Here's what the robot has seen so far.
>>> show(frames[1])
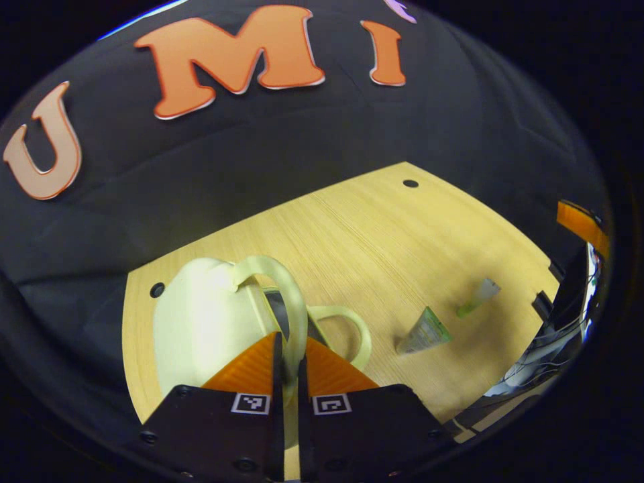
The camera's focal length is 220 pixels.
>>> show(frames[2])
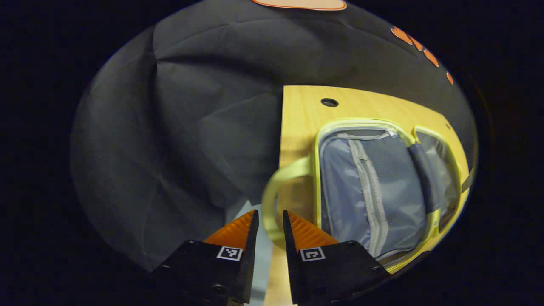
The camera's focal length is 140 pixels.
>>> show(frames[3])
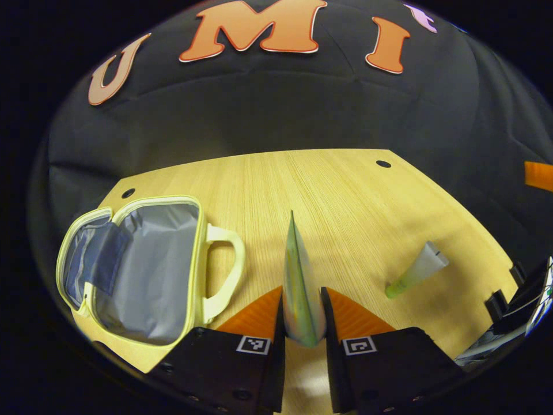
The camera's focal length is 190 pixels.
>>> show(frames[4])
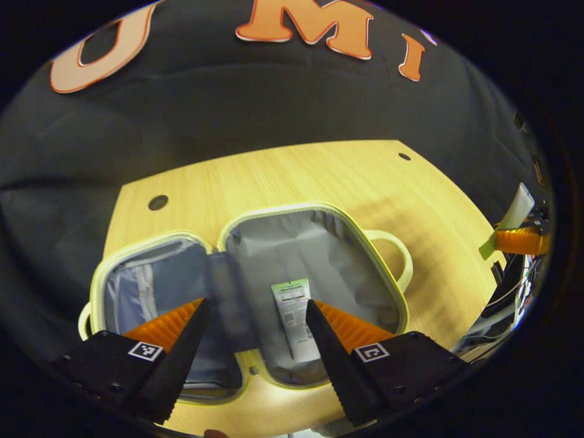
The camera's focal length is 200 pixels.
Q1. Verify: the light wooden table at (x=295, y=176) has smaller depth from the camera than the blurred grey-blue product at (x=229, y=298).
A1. nope

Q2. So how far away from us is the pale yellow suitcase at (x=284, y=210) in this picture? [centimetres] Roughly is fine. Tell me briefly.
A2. I'd say 33 cm.

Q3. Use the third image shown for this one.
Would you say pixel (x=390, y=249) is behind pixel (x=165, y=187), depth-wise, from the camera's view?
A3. nope

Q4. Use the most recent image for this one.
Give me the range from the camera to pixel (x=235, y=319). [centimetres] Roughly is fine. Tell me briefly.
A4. I'd estimate 19 cm.

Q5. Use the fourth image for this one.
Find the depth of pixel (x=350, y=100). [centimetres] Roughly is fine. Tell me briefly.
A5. Looks like 50 cm.

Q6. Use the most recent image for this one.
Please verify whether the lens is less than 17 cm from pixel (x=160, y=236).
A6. nope

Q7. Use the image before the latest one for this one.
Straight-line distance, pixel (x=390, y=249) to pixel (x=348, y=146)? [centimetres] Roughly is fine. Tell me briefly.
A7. Looks like 50 cm.

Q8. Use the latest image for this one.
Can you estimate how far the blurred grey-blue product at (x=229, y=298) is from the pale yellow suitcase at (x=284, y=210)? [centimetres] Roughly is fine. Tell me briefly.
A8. 19 cm or so.

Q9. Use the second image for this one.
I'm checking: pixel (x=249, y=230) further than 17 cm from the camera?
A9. nope

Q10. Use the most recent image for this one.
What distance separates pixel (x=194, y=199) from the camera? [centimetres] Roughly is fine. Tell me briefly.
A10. The depth is 41 cm.

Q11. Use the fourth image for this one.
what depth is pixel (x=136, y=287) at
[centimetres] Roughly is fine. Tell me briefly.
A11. Somewhere near 22 cm.

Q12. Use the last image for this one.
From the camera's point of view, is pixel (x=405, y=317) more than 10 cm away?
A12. yep

